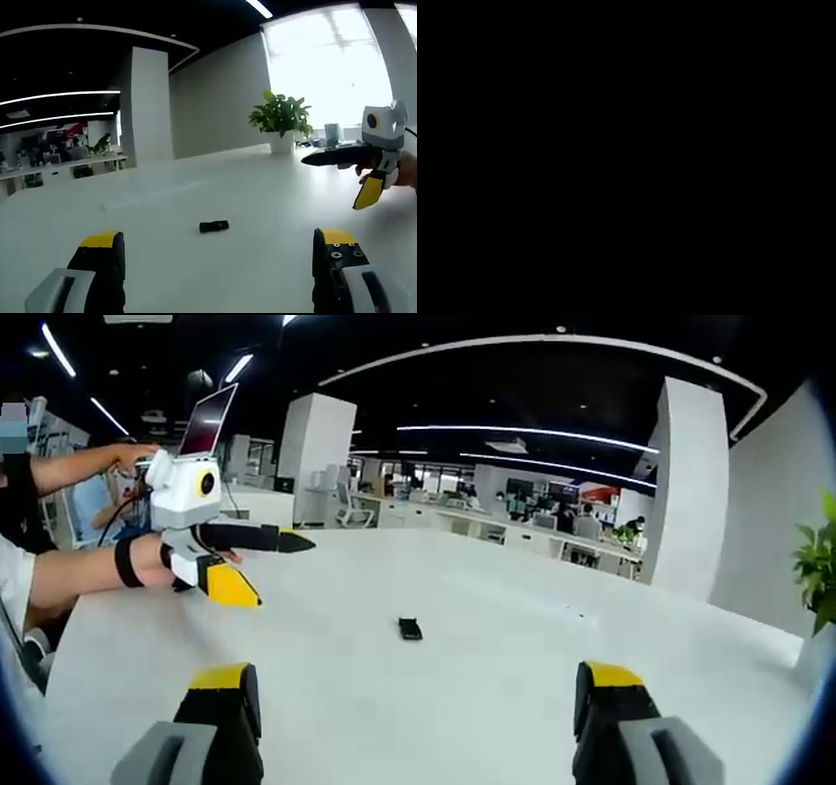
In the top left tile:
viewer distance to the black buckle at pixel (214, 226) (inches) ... 9.7
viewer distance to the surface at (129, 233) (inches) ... 9.5
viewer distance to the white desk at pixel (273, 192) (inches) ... 14.8
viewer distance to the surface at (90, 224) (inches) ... 10.2
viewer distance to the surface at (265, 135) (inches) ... 96.0
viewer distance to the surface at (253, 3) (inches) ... 59.2
